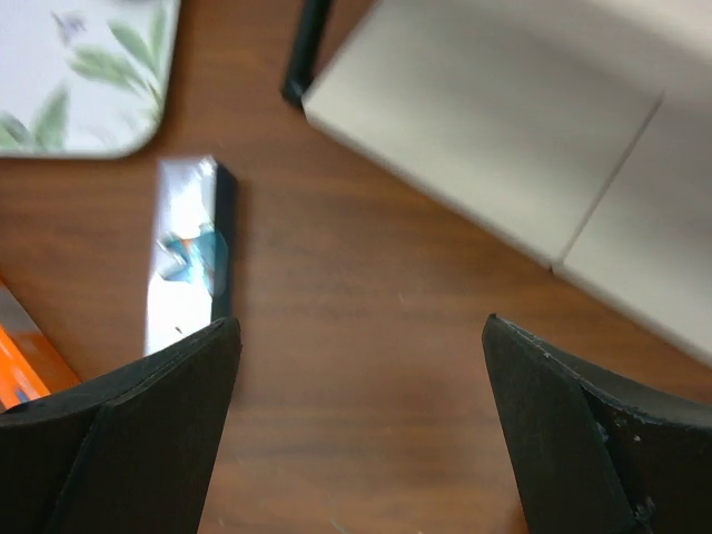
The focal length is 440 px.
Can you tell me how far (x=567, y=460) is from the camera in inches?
3.46

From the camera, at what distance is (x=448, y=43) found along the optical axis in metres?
0.344

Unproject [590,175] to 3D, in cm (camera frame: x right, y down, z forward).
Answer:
(16.5, -7.2, 31.9)

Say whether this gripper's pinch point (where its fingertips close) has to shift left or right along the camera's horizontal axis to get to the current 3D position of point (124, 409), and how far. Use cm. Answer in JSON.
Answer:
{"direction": "left", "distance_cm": 4.2}

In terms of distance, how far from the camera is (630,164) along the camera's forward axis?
1.042ft

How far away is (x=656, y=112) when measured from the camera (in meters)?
0.322

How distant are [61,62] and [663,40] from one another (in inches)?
20.17

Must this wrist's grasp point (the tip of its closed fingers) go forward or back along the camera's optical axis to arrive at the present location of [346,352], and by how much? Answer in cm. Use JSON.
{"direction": "forward", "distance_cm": 19.2}

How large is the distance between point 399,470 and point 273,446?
98mm

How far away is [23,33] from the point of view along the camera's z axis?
406 millimetres

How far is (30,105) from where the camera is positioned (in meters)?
0.395

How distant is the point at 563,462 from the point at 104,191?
0.413m

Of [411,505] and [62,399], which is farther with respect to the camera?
[411,505]

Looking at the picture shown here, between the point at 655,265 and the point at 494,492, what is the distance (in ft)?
0.653

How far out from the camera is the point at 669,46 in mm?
328

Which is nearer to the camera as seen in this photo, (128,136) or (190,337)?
(190,337)

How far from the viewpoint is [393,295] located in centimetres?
34.5

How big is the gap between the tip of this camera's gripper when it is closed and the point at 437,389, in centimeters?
20.2

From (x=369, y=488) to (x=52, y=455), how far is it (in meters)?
0.300

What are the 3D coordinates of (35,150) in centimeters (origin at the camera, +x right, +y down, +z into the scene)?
(-29.2, -10.9, 38.2)

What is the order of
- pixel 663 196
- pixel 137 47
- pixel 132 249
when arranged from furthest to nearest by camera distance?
pixel 137 47 → pixel 132 249 → pixel 663 196

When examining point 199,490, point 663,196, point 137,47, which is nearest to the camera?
point 199,490

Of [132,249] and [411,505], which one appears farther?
[132,249]

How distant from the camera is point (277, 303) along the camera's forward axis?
352mm

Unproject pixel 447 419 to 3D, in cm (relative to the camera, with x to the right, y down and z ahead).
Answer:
(6.2, 10.9, 32.7)

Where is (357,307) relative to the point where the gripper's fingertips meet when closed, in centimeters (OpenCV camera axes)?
(-0.4, 0.9, 19.7)

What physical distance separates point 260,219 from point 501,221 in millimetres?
192
